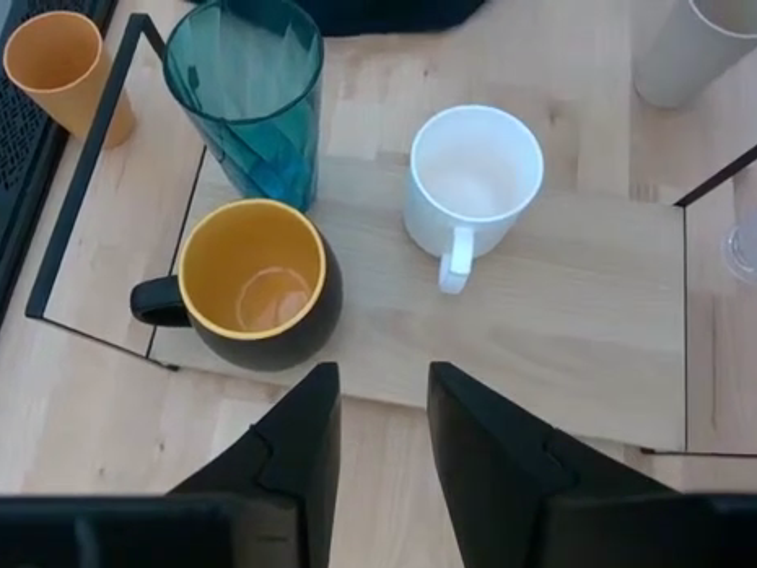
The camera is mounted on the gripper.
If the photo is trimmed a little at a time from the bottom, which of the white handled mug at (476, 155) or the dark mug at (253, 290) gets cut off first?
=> The dark mug.
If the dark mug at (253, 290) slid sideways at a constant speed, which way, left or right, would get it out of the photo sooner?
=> Left.
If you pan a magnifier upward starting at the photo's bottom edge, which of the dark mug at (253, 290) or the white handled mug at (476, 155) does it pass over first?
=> The dark mug.
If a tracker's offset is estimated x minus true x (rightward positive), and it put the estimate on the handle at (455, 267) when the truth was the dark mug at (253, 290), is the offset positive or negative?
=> Positive.
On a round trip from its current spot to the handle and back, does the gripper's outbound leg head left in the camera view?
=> No.
